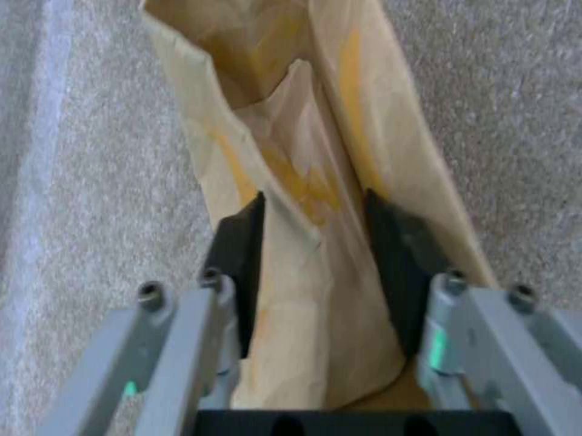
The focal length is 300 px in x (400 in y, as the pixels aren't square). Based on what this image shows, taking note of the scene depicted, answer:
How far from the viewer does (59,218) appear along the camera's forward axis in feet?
1.001

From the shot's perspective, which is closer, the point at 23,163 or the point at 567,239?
the point at 567,239

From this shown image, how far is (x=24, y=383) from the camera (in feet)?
1.068

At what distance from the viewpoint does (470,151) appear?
0.150 meters

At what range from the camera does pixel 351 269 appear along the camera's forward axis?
152mm

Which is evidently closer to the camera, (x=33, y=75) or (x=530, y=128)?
(x=530, y=128)

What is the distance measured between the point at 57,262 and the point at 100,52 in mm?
167

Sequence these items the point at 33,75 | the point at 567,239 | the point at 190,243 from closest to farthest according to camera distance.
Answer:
1. the point at 567,239
2. the point at 190,243
3. the point at 33,75

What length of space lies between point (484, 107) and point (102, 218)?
0.304m

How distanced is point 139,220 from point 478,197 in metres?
0.246

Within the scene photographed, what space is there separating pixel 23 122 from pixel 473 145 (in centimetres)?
45.4

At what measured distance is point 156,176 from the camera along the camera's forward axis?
24.4 centimetres

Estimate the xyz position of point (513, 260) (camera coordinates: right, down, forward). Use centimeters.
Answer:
(10.6, 1.5, 14.0)

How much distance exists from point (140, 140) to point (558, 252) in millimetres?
286

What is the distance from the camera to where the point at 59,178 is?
30.7 centimetres

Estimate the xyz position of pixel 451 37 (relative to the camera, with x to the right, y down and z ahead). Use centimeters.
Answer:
(8.4, -7.2, 15.5)

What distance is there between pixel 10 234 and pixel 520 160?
0.493 m

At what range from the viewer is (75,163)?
0.969 feet

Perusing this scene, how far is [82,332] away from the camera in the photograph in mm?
282

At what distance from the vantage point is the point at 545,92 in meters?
0.137

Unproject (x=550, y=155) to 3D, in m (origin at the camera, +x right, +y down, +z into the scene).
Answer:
(0.120, -0.022, 0.136)

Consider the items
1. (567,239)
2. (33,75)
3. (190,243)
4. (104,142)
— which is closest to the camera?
(567,239)

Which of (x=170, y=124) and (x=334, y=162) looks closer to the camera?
(x=334, y=162)
